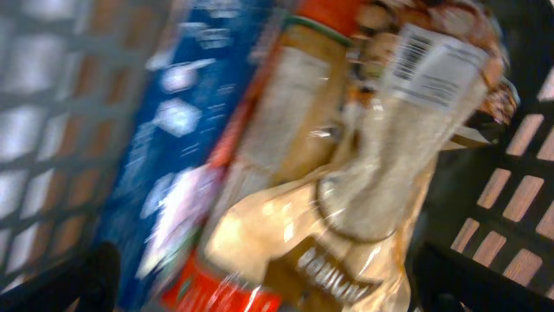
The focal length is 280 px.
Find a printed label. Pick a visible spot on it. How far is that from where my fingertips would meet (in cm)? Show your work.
Where the fingertips would meet: pixel (275, 256), depth ≈ 9.5 cm
Printed label: pixel (434, 69), depth ≈ 16.7 cm
Ahead = object depth − fingertip depth = 16.7 − 9.5 = 7.2 cm
Right of the fingertips ≈ 9.4 cm
Down from the fingertips ≈ -8.5 cm
Distance = √(ahead² + right² + down²) = √(7.2² + 9.4² + (-8.5)²) = 14.6 cm
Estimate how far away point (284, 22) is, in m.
0.180
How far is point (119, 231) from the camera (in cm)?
17.9
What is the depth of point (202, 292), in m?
0.211
